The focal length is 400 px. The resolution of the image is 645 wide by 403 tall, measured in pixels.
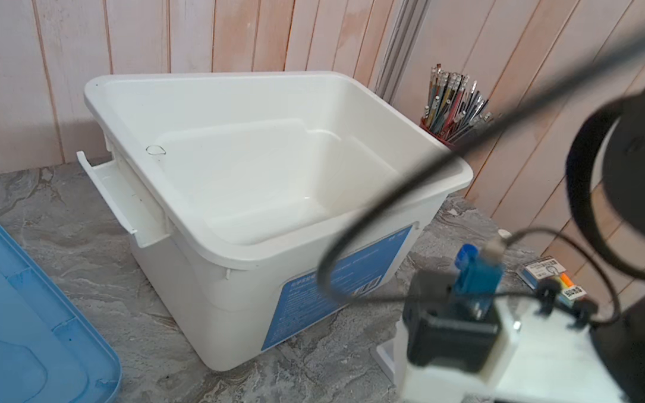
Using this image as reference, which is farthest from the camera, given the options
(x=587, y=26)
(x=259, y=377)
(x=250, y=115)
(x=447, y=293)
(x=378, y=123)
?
(x=587, y=26)

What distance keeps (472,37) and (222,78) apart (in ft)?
1.79

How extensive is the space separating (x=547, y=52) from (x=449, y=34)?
0.610 ft

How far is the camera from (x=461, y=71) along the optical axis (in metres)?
0.82

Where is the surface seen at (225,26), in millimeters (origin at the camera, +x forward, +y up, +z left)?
(615, 224, 136)

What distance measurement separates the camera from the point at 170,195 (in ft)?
0.90

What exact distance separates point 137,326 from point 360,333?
0.778 ft

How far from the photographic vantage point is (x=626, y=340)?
6.22 inches

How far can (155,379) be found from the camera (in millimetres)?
344

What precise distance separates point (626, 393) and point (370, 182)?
1.349 feet

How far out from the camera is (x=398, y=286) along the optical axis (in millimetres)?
530

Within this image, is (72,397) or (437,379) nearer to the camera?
(437,379)

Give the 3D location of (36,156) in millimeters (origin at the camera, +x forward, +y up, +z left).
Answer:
(514, 47, 348)

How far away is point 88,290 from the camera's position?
0.40 metres

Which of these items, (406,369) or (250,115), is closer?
(406,369)

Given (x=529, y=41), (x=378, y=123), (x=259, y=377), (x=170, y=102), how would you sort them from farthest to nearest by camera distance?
(x=529, y=41) → (x=378, y=123) → (x=170, y=102) → (x=259, y=377)

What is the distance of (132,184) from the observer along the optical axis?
30.0cm

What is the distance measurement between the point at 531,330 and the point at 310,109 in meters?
0.44

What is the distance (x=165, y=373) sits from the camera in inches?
13.84

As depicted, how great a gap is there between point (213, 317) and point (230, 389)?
9.1cm

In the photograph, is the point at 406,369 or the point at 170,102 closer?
the point at 406,369

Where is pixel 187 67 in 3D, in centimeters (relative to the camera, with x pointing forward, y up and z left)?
(60.2, 16.9, 18.8)

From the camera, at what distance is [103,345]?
0.34 m
